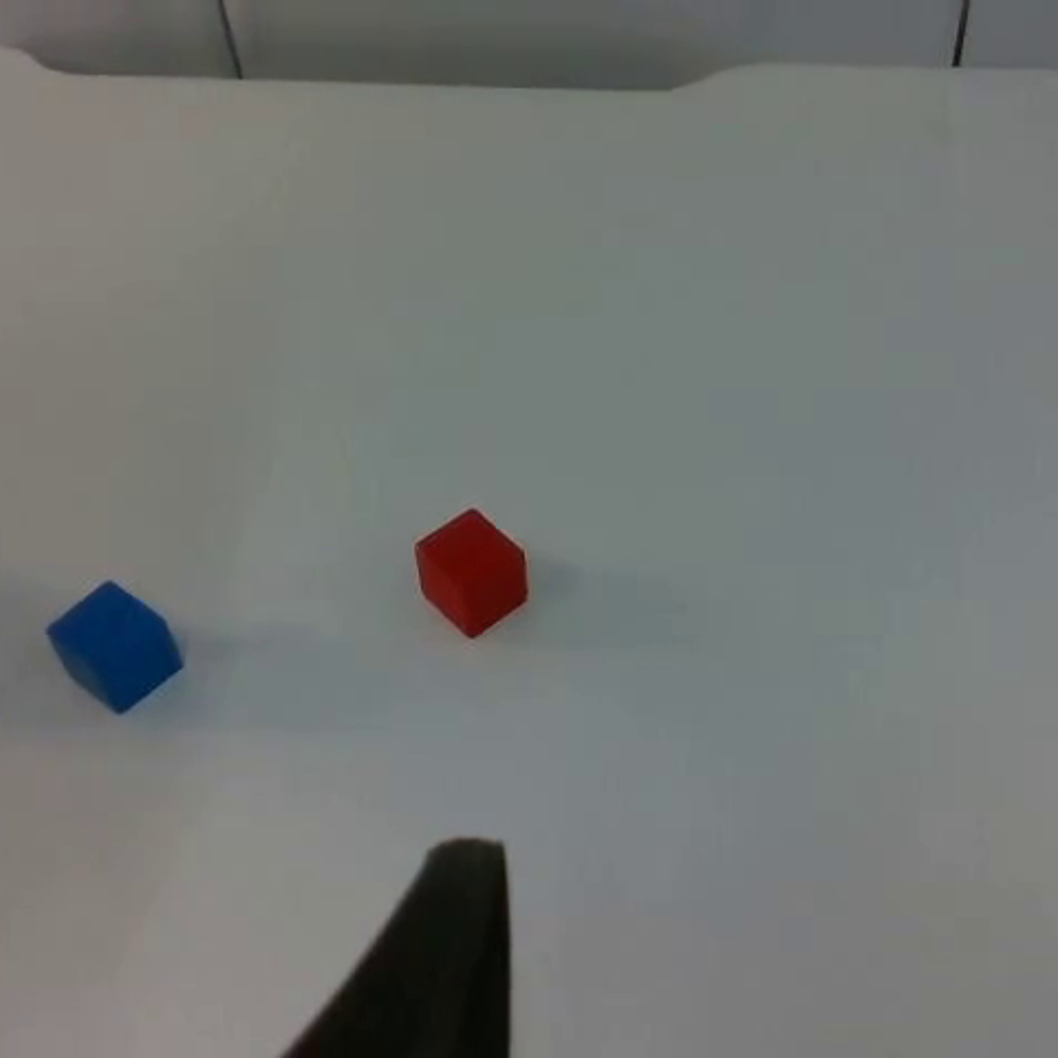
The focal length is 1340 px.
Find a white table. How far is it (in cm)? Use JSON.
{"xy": [851, 441], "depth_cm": 55.4}
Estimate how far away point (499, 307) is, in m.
0.62
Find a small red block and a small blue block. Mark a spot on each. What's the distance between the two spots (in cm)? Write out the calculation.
Small red block: at (470, 569), depth ~ 48.0 cm
Small blue block: at (117, 646), depth ~ 46.8 cm
Offset across the image ~ 12.4 cm
Depth offset = 48.0 - 46.8 = 1.2 cm
Distance = sqrt(offset across the image**2 + depth offset**2) = sqrt(12.4**2 + 1.2**2) = 12.5 cm
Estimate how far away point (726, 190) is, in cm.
67.2
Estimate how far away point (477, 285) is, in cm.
63.2
